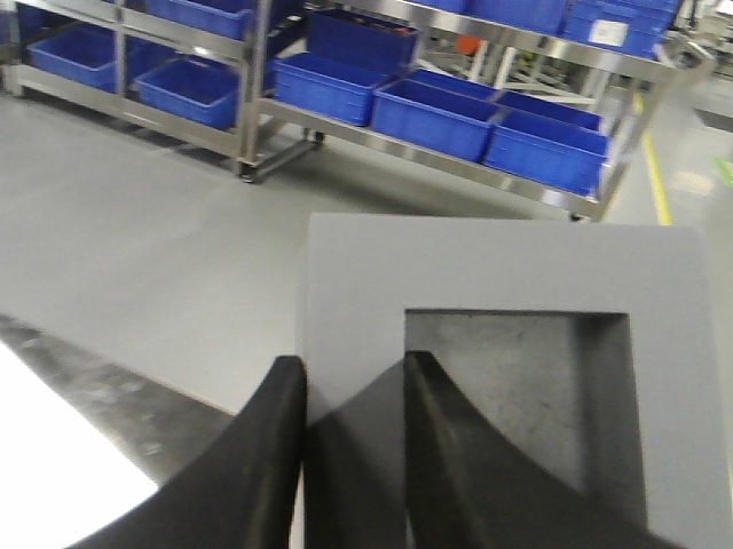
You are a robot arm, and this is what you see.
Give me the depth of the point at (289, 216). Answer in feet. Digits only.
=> 7.6
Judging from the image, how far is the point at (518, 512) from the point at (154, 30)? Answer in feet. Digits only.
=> 8.8
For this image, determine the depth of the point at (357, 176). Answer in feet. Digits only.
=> 9.3
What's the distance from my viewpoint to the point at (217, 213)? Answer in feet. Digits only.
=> 7.3
